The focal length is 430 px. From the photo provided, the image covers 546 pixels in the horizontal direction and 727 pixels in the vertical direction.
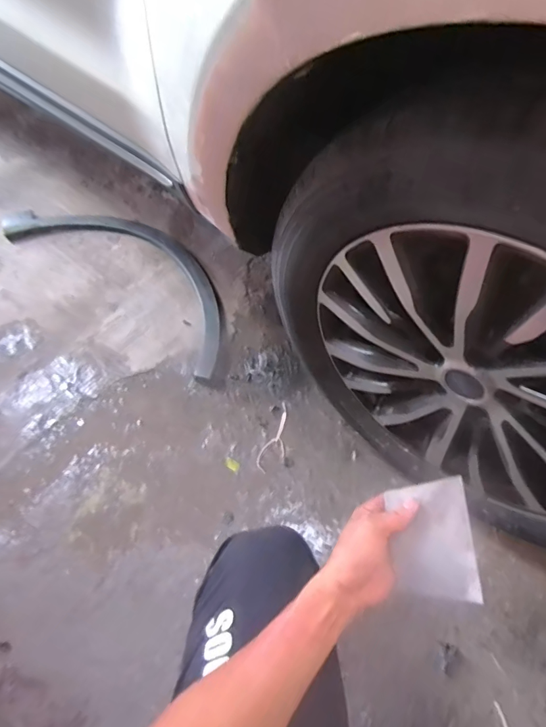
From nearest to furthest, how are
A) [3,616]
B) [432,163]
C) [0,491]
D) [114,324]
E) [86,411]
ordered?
[432,163], [3,616], [0,491], [86,411], [114,324]

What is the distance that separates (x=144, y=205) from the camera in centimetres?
128.4

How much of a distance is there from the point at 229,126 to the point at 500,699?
0.891 m

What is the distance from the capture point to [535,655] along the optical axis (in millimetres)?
690

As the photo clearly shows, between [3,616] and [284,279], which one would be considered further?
[3,616]

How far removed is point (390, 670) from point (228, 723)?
412mm

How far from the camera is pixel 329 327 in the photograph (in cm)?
70.6

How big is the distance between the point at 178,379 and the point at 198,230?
0.467 meters

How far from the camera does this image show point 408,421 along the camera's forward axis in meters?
0.722

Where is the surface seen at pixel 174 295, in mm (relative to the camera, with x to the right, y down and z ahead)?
(-248, -175, 1113)

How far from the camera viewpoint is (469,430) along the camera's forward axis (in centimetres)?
65.2

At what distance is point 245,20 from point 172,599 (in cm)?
81.2

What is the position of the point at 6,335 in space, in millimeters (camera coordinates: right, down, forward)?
(-631, -69, 1061)

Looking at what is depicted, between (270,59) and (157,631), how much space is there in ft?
2.667

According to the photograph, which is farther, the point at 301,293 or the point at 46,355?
the point at 46,355

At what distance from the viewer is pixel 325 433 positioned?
0.905 metres

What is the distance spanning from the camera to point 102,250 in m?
1.177

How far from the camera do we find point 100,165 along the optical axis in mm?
1402

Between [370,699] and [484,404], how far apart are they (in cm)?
49.2

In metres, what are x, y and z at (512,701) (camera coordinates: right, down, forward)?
(0.367, 0.514, 0.660)

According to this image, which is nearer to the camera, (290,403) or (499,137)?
(499,137)

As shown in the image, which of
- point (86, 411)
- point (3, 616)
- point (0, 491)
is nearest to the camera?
point (3, 616)

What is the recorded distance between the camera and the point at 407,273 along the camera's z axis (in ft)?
1.667
